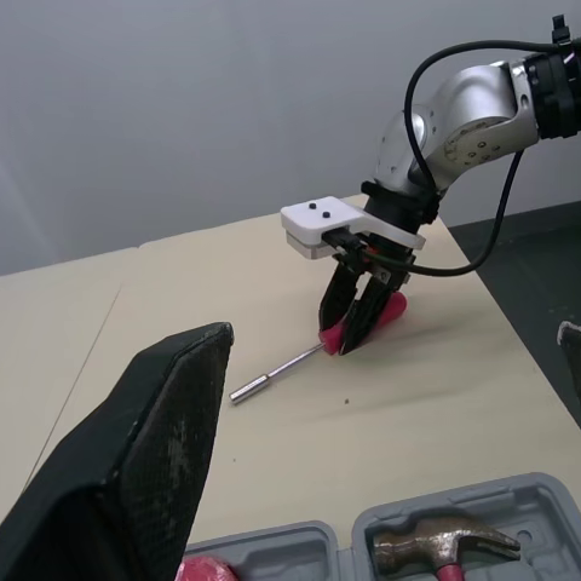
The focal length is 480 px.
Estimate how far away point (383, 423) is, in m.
0.33
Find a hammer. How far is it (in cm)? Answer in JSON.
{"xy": [436, 539], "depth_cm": 24.7}
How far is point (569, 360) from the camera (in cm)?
10.1
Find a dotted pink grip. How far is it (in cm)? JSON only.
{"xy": [396, 305], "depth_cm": 41.4}
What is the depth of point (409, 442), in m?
0.32
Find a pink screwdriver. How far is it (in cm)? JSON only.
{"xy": [328, 344], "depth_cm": 39.4}
